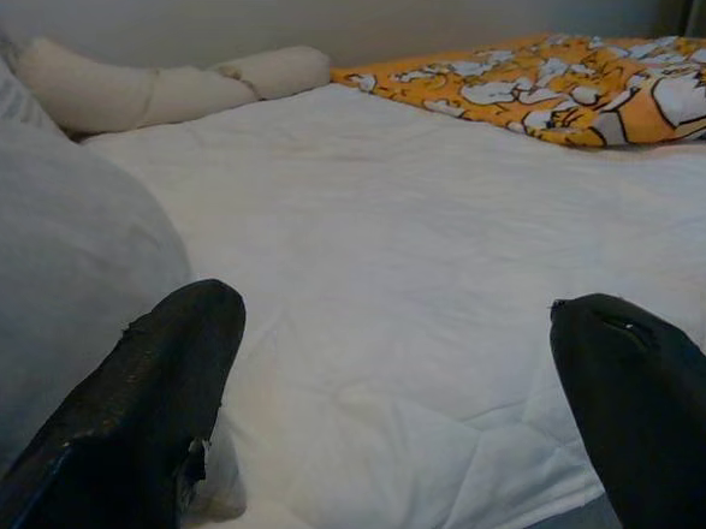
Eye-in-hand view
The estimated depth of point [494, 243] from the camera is 22 inches.
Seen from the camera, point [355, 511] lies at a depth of 13 inches.
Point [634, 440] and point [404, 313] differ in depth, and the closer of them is point [634, 440].
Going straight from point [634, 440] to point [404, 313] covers 16 inches.
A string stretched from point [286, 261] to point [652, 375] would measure 20 inches.
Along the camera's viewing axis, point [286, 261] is 22 inches out.
